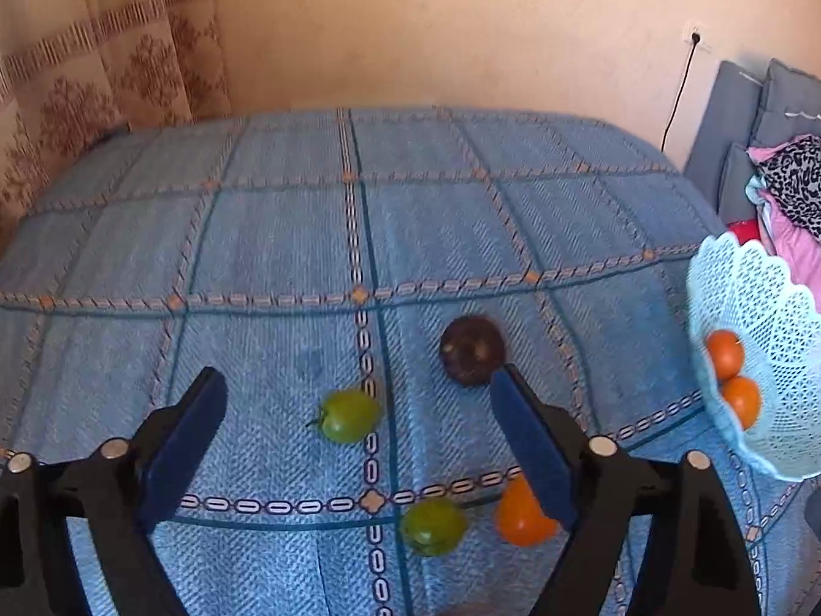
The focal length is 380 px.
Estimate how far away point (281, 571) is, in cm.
13.5
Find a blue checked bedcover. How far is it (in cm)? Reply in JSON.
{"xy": [271, 242], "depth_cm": 27.8}
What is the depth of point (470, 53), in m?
0.895
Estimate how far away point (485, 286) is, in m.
0.252
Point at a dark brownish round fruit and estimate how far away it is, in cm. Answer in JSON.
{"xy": [471, 351], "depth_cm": 19.6}
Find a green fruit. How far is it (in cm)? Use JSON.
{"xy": [433, 526], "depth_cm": 13.5}
